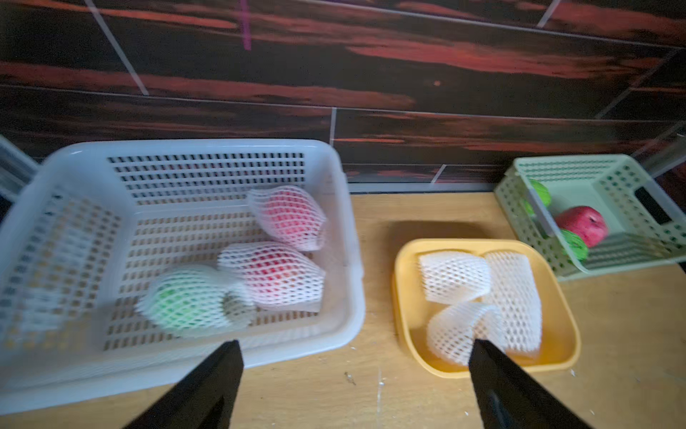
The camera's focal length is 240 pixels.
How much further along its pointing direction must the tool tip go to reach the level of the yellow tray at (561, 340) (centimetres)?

It's 15 cm.

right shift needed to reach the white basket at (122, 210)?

Nope.

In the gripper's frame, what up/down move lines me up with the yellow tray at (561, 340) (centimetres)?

You'd move 19 cm down.

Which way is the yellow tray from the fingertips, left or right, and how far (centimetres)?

28 cm right, roughly.

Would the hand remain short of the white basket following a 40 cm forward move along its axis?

Nope.

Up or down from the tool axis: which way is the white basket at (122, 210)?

It's down in the gripper's frame.

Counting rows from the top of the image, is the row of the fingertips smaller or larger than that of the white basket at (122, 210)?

The row number is larger for the fingertips.

